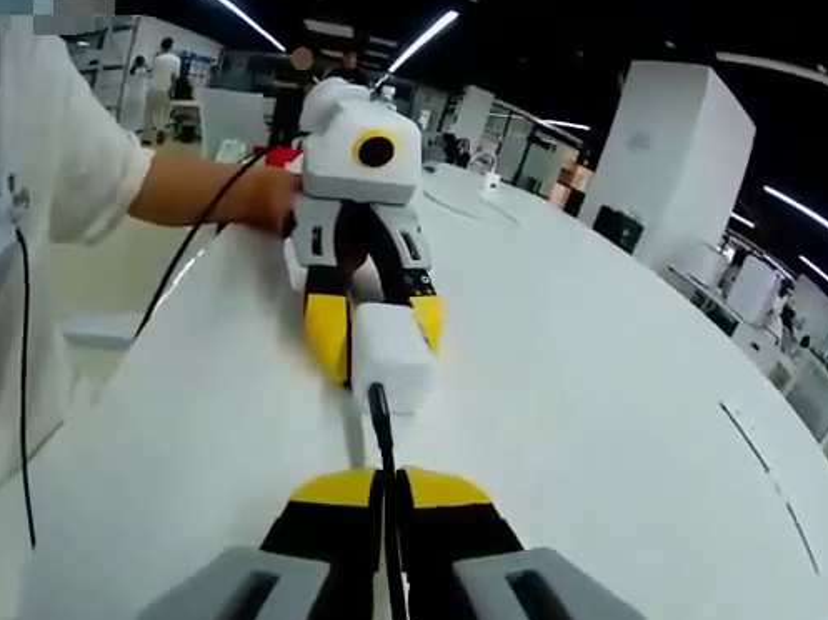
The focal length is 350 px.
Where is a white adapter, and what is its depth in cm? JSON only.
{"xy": [390, 347], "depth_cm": 16.0}
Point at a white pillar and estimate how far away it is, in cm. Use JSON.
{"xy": [672, 169], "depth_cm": 192.6}
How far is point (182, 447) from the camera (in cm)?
11.8
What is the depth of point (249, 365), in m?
0.170
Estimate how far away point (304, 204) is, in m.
0.235
